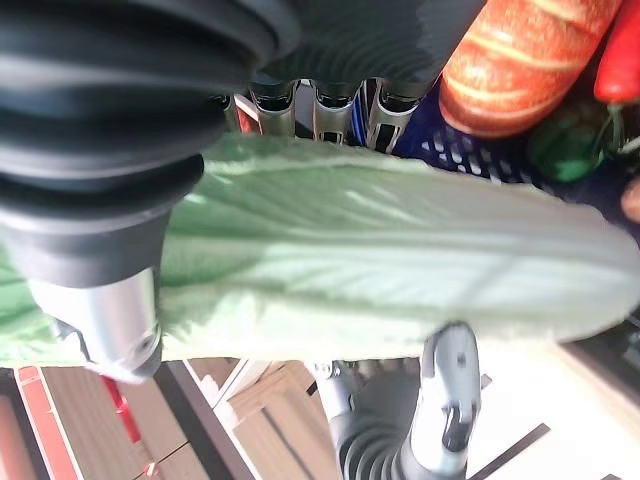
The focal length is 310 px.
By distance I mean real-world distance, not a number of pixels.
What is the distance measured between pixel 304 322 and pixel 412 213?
0.192ft

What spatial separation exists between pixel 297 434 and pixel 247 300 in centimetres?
48.9

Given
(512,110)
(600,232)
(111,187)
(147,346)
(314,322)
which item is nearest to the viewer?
(111,187)

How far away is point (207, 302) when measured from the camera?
0.101m

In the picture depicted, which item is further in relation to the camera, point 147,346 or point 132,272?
point 147,346

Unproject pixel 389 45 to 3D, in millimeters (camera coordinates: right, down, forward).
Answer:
(19, -48, 72)

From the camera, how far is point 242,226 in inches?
4.07

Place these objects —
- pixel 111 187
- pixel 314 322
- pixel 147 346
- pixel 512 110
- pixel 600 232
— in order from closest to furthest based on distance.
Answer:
pixel 111 187 < pixel 147 346 < pixel 314 322 < pixel 600 232 < pixel 512 110

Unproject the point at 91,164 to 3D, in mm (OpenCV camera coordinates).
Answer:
(-30, -13, 45)

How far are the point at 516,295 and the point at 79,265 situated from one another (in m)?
0.145

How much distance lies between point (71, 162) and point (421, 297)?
0.111 metres

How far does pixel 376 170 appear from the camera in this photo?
12.4 centimetres

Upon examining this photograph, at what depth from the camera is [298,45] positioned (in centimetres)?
6.4

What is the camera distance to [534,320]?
131mm

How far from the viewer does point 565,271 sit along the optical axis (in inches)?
5.17

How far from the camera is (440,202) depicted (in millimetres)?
126

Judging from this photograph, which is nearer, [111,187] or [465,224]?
[111,187]

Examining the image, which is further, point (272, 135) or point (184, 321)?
point (272, 135)

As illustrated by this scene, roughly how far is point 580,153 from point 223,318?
16.61 inches

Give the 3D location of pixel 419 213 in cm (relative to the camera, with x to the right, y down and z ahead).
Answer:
(4.4, -1.6, 12.2)

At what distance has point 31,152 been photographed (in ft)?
0.138

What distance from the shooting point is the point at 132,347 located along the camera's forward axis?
3.17 inches

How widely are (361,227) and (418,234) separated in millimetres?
23
